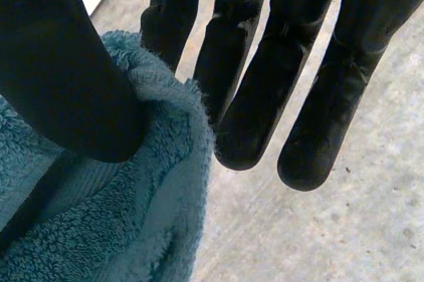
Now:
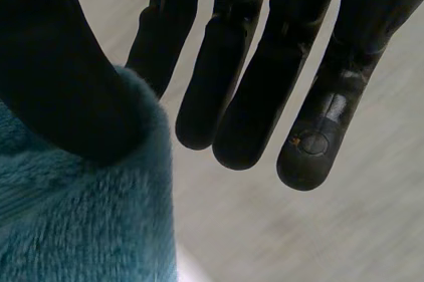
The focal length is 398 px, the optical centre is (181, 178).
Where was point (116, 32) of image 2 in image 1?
[208, 260]
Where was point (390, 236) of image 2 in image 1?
out of view
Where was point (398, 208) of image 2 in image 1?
out of view
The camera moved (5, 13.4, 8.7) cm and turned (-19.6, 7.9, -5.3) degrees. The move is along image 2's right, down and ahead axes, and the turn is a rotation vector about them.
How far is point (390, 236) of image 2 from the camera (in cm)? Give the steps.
Same point in image 1: out of view, so can't triangulate
Depth by eye ~ 56.5 cm
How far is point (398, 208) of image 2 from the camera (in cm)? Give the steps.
Same point in image 1: out of view, so can't triangulate
Depth by eye ~ 55.7 cm
